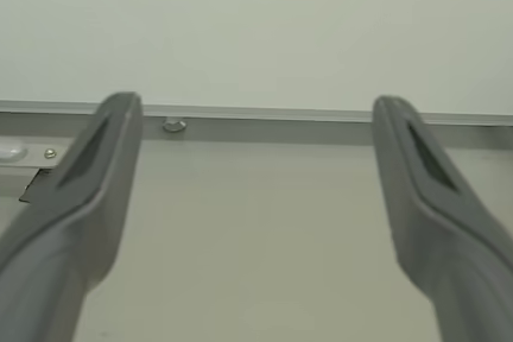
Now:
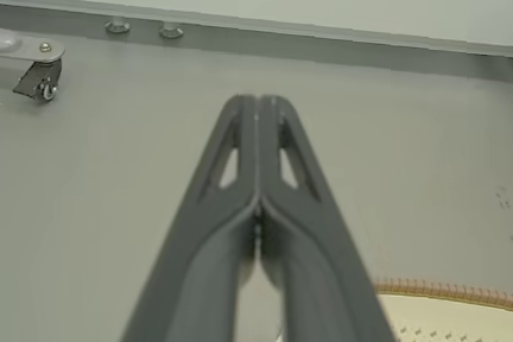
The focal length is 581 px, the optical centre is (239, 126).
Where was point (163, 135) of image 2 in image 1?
[170, 232]
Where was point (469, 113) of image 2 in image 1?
[476, 184]
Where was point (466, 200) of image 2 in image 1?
hidden
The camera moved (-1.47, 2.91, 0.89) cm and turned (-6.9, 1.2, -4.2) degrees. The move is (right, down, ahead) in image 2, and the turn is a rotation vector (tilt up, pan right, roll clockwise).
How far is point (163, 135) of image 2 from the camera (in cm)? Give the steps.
Same point in image 1: (170, 232)
Lens distortion: small
With the camera's turn undone = (170, 232) rotated by (6.9, -1.2, 4.2) degrees = (154, 155)
Shift in y = 155 − 135 = 20 px
Pixels from centre = 155 − 126 = 29 px
Depth = (focal length × move down − pixels from centre × move ahead) ÷ shift = (581 × 2.91 − 29 × 0.89) ÷ 20 = (1690.71 − 25.81) ÷ 20 = 1664.9 ÷ 20 = 83.2 cm
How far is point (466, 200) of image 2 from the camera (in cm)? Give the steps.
Same point in image 1: hidden, so can't triangulate
Estimated depth ≈ 78.3 cm
